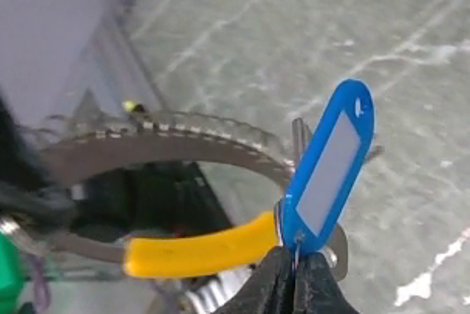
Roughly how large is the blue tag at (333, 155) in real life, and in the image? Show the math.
Physical size ≈ 4.6 cm
Endpoints: (292, 250), (365, 86)
Size in pixels = sqrt((365 - 292)^2 + (250 - 86)^2) = 180 px
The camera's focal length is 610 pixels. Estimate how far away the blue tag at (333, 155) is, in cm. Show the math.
Distance = focal length * physical size / size in pixels = 610 * 4.6 / 180 = 15.6 cm
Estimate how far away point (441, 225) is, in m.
0.450
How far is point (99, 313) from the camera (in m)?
0.770
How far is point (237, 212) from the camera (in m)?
0.602
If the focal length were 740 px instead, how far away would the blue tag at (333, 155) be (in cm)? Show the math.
Distance = focal length * physical size / size in pixels = 740 * 4.6 / 180 = 18.9 cm
